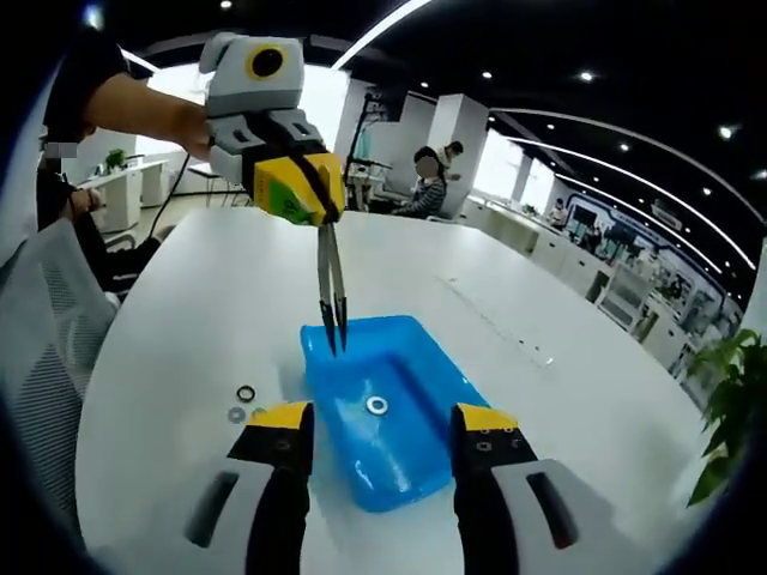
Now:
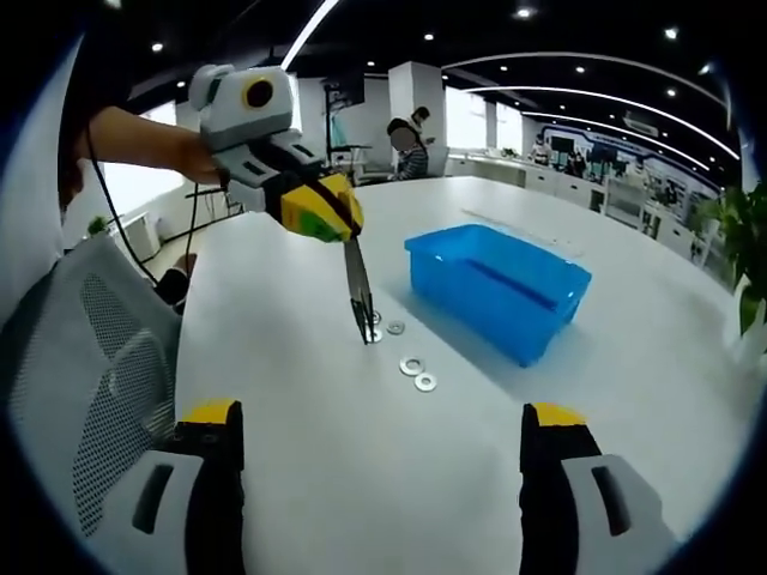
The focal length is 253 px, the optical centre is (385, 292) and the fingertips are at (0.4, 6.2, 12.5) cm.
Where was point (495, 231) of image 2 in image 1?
[428, 334]
